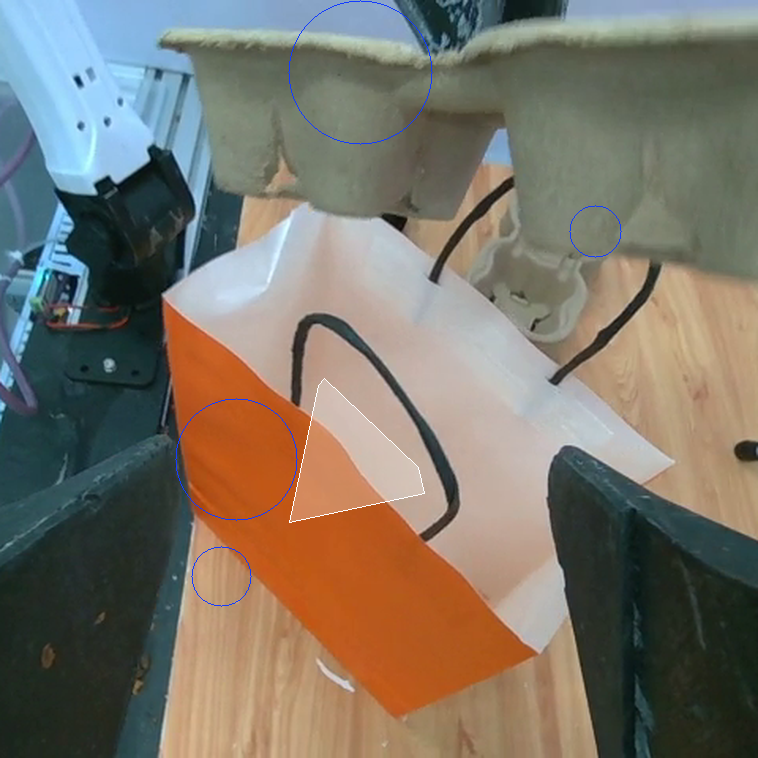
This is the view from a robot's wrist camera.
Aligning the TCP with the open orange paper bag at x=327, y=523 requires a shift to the left.
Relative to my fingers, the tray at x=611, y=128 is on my right.
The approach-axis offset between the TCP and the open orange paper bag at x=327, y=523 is 66 mm.
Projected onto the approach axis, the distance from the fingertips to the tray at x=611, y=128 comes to 43 mm.
